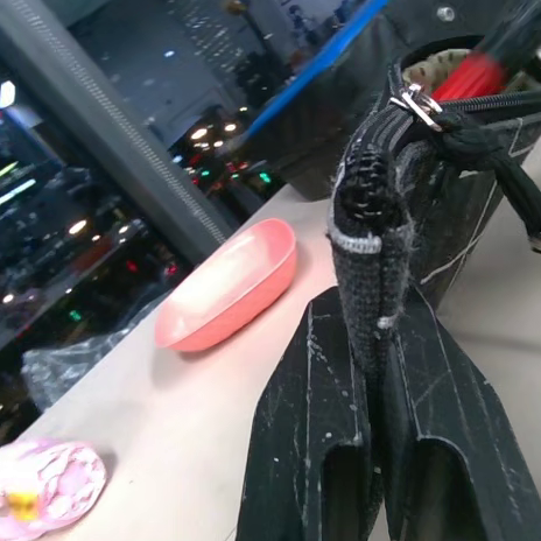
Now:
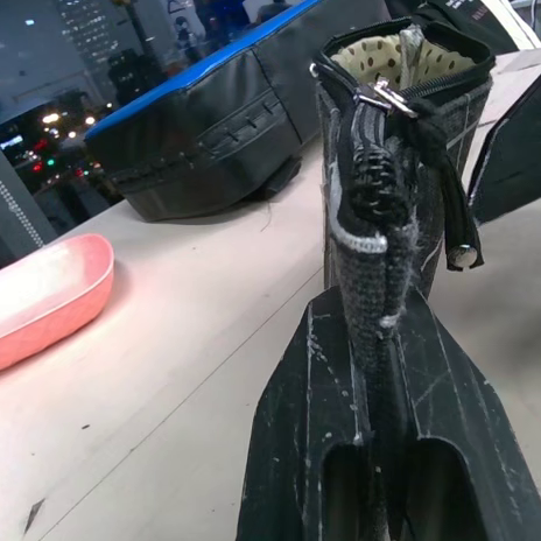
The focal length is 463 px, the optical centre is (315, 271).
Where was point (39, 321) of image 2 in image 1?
[247, 295]
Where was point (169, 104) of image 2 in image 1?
[317, 85]
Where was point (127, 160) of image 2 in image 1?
[286, 147]
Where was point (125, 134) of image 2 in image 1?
[281, 124]
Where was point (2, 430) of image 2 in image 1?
[239, 384]
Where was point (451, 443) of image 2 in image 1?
on the gripper
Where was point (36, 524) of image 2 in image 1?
hidden
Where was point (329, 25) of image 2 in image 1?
out of view
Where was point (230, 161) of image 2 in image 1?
hidden
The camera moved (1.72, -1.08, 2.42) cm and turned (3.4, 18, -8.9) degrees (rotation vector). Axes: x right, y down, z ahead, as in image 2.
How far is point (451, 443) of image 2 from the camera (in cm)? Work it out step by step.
Same point in image 1: it moves with the camera, so can't triangulate
Estimated depth ≈ 5.6 cm
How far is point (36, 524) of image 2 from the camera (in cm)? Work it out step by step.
Same point in image 1: hidden, so can't triangulate
Estimated depth ≈ 19.6 cm
